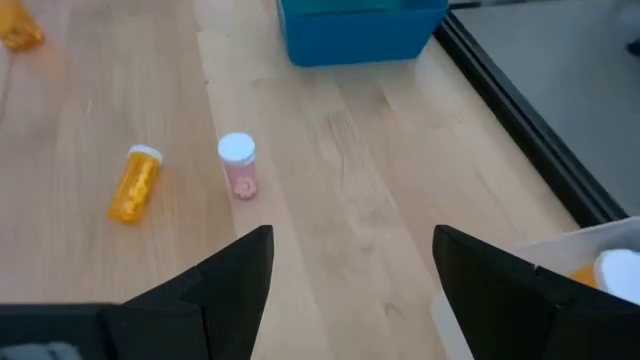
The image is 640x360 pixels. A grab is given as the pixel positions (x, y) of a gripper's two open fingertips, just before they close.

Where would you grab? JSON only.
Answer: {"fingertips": [[211, 176], [271, 164]]}

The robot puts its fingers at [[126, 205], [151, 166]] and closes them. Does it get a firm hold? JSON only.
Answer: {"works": false, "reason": "too_narrow"}

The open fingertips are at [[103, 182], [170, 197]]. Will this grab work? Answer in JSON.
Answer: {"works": true}

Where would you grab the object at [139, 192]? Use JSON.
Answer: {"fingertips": [[111, 184], [164, 191]]}

